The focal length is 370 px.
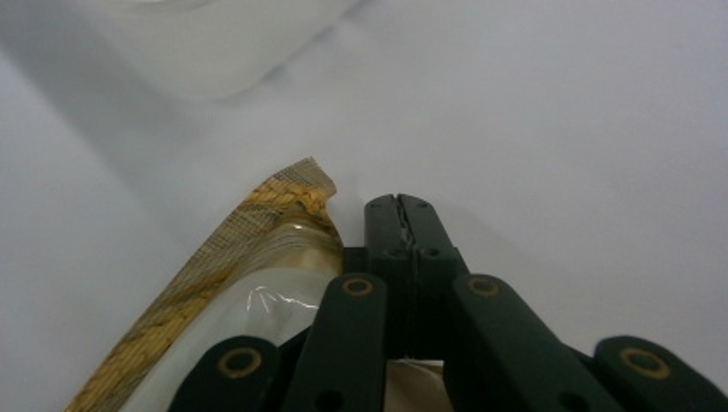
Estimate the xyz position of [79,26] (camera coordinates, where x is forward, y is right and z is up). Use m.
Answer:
(0.136, -0.104, 0.066)

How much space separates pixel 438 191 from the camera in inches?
4.96

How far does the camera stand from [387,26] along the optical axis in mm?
142

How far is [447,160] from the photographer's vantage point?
129 millimetres

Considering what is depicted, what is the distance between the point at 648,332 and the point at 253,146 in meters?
0.14

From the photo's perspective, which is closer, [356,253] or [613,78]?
[356,253]

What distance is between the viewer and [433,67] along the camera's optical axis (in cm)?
13.8

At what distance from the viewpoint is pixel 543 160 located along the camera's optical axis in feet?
0.43

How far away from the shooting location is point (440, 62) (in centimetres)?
13.9

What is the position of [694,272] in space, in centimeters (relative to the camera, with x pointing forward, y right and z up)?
(12.3, 11.0, -2.2)

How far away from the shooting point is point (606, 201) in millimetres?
128

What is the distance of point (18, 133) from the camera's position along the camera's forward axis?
125 mm

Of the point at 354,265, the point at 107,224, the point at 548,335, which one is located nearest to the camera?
the point at 548,335

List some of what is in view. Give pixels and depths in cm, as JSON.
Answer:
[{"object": "packet", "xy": [249, 275], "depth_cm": 9.2}]

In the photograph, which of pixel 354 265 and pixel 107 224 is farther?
pixel 107 224

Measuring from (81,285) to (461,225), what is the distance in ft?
0.39

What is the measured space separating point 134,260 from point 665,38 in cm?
21.1

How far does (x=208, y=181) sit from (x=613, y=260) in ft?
0.45
